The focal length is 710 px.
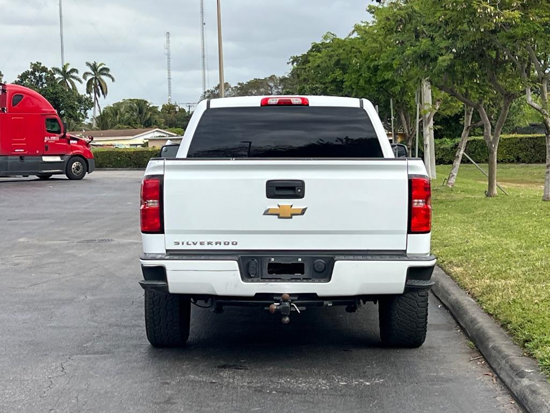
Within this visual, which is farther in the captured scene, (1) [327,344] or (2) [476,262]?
(2) [476,262]

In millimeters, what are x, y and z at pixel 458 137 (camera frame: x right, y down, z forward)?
(13667, -5088, 52938)

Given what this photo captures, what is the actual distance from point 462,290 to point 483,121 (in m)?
12.5

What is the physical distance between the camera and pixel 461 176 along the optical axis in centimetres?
3453

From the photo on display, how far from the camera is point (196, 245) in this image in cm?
504

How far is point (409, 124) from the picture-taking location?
33375 millimetres

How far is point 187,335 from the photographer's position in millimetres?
5809

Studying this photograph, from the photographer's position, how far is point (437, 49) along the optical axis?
50.2 ft

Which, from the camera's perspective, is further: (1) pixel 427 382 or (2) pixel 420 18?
(2) pixel 420 18

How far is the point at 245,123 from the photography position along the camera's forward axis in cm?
620

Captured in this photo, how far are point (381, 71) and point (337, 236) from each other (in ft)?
71.8

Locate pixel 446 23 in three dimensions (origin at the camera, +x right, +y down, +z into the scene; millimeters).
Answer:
(3725, -3970, 15469)

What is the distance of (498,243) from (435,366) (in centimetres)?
465

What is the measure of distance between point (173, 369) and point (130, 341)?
2.97ft

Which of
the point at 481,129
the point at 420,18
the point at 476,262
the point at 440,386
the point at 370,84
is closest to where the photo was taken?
the point at 440,386

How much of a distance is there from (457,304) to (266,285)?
2.58 m

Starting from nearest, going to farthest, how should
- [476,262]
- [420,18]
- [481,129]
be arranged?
[476,262]
[420,18]
[481,129]

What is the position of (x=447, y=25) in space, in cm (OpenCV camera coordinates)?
(373, -391, 1543)

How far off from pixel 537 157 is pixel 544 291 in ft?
142

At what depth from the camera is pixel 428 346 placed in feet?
19.3

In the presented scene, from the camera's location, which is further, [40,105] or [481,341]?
[40,105]

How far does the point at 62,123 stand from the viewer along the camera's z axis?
2905 cm

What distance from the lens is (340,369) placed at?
208 inches
